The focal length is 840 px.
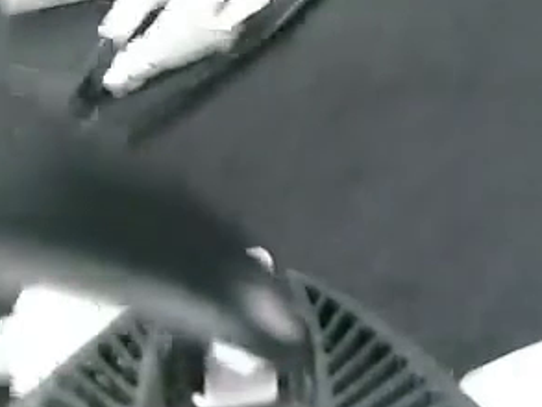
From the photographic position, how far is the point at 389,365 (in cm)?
10.7

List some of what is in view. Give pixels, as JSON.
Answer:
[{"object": "white plug", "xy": [235, 378]}]

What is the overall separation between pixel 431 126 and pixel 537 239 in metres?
0.042

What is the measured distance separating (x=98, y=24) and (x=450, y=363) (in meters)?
0.142

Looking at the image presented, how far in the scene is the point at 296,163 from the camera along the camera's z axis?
0.234 metres

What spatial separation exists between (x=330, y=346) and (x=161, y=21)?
6.03 inches

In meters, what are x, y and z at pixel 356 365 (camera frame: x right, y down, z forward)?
(0.011, 0.021, 0.107)

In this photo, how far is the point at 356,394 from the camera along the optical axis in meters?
0.102

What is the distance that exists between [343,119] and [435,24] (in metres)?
0.041

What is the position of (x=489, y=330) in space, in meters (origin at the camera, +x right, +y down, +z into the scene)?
(0.056, 0.032, 0.214)

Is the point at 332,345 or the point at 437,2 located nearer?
the point at 332,345

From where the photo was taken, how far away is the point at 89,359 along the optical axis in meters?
0.107

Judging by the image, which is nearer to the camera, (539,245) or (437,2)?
(539,245)

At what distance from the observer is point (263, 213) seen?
22.9cm

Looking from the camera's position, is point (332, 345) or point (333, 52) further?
point (333, 52)

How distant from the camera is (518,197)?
226mm

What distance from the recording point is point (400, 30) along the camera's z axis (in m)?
0.247

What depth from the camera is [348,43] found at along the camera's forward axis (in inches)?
9.70
